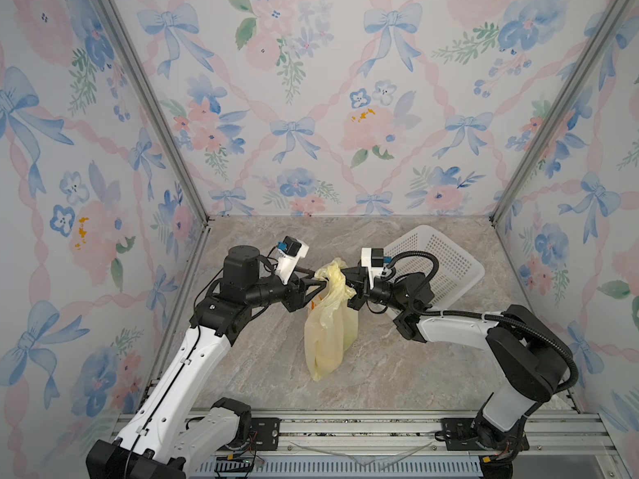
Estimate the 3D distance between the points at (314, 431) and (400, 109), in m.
0.944
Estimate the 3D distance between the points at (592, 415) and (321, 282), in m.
0.806
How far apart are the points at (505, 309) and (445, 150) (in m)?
0.562
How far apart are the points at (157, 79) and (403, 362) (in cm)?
106.4
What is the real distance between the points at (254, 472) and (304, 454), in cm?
12.1
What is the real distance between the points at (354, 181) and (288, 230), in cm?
31.7
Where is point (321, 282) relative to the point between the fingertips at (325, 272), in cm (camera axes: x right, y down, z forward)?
-0.8, 2.1, -1.4
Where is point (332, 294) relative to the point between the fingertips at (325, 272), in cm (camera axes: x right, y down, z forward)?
1.7, 4.8, -1.9
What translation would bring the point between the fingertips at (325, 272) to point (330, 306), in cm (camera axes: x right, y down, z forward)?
1.3, 7.0, -3.7
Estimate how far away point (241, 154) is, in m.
1.051
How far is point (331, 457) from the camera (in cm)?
73.0
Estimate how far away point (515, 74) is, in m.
0.857
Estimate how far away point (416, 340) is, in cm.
68.5
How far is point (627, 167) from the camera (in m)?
0.715
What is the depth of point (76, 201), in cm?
63.1
